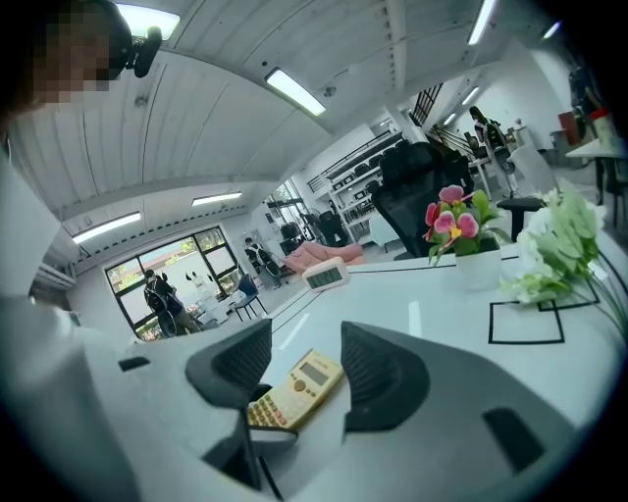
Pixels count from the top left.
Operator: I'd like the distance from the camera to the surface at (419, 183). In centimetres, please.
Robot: The surface at (419, 183) sits about 58.9 cm away.
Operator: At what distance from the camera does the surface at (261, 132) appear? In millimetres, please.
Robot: It's roughly 2036 mm from the lens.
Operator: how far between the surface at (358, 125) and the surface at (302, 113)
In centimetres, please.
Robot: About 144.7 cm.
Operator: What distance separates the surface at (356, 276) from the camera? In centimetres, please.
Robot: It's 42.7 cm away.
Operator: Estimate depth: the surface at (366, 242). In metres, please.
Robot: About 3.063 m.
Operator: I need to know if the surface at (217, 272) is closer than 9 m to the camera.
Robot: yes
